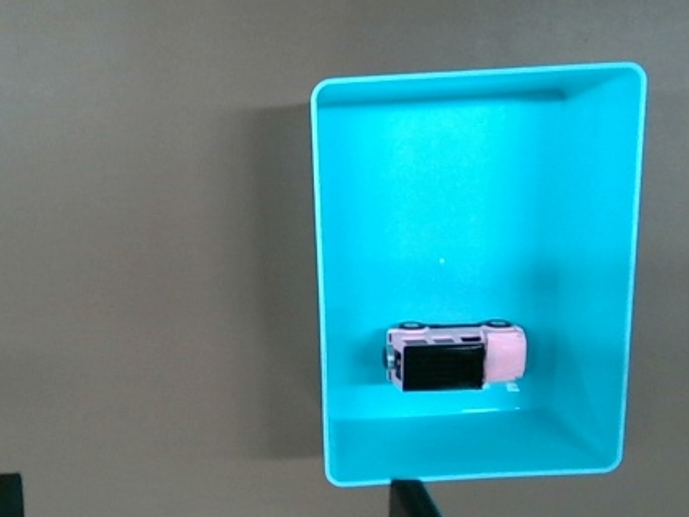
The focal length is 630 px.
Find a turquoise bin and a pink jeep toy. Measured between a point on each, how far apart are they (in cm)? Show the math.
Turquoise bin: at (477, 194), depth ≈ 55.8 cm
Pink jeep toy: at (427, 358), depth ≈ 53.2 cm
Offset in the image plane ≈ 15.3 cm
Depth offset = 55.8 - 53.2 = 2.6 cm
Straight-line distance = sqrt(offset in the image plane^2 + depth offset^2) = sqrt(15.3^2 + 2.6^2) = 15.5 cm
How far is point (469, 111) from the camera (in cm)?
54.5
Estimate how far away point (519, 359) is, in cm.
54.5
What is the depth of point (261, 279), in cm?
57.7
